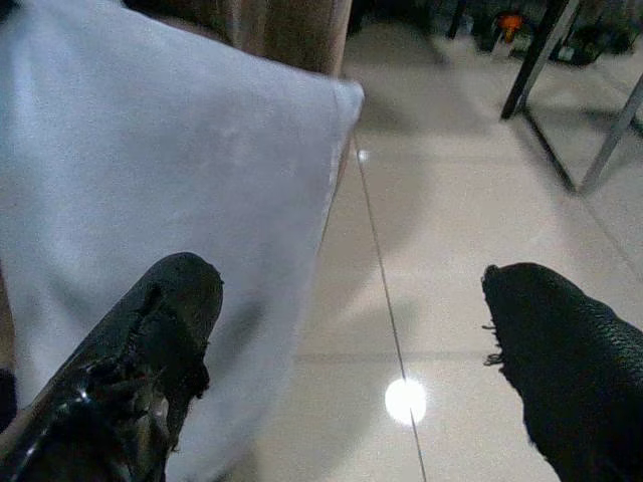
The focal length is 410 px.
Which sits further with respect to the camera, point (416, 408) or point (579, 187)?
point (579, 187)

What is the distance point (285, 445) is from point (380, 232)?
46.8 cm

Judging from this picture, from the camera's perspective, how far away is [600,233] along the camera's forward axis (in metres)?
0.936

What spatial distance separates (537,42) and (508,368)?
50.34 inches

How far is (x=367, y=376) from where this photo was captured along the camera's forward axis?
0.681 metres

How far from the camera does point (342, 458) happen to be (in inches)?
23.21

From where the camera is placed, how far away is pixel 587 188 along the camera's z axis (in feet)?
3.306

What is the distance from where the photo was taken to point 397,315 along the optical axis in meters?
0.763

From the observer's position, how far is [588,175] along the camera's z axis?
989 millimetres

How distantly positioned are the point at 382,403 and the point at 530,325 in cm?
62.1

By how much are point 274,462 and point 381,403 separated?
185 mm

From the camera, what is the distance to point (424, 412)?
64.1 centimetres

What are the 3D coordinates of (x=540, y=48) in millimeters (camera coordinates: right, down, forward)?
(601, -511, 1109)

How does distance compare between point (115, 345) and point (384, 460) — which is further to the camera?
point (384, 460)

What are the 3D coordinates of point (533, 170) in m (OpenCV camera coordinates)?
(0.573, -0.177, 1.088)

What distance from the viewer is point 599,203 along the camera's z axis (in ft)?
3.310

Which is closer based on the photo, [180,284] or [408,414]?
[180,284]
